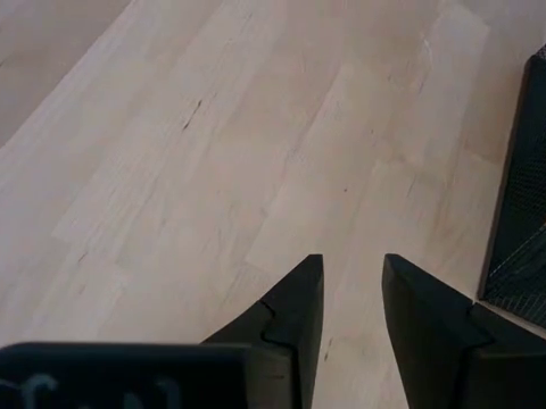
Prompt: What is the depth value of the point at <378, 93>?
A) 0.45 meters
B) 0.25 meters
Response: B

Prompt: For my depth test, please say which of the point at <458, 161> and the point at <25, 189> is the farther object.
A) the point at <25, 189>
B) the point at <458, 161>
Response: B

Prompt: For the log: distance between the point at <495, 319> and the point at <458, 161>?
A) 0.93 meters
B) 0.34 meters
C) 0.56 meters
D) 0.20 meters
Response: D

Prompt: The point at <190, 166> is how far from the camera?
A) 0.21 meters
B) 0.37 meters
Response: A

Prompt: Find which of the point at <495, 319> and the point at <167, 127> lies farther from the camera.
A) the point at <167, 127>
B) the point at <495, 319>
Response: A

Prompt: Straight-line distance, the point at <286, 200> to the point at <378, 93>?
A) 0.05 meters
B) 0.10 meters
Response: B

